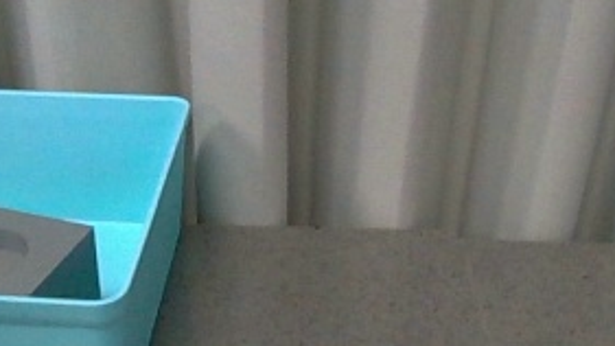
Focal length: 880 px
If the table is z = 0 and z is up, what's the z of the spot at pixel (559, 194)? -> about 31 millimetres
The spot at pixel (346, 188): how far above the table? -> about 20 millimetres
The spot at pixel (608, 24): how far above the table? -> about 159 millimetres
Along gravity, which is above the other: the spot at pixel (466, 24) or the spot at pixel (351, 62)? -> the spot at pixel (466, 24)
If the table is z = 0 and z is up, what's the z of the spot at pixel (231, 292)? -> about 0 millimetres
